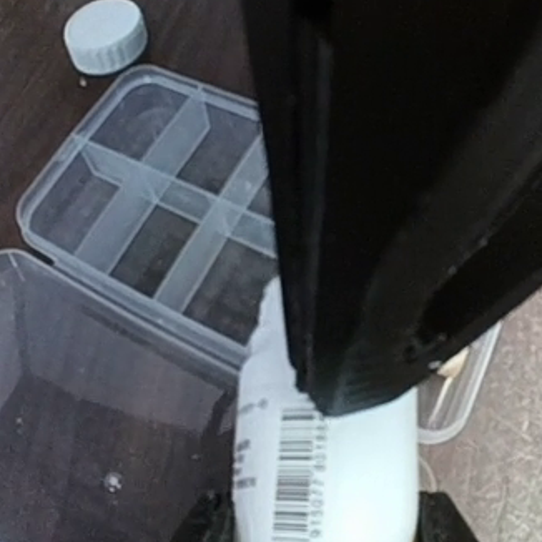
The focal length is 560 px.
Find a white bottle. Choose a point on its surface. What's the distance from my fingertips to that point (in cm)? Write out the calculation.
Where the fingertips would meet: at (324, 521), depth ≈ 9.3 cm
White bottle: at (323, 484), depth ≈ 7.6 cm
Ahead = object depth − fingertip depth = 7.6 − 9.3 = -1.7 cm
Right of the fingertips ≈ 0.0 cm
Down from the fingertips ≈ -1.6 cm
Total distance = √(ahead² + right² + down²) = √((-1.7)² + 0.0² + (-1.6)²) = 2.3 cm
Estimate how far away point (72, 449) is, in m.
0.125
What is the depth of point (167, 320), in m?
0.133
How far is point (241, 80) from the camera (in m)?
0.185
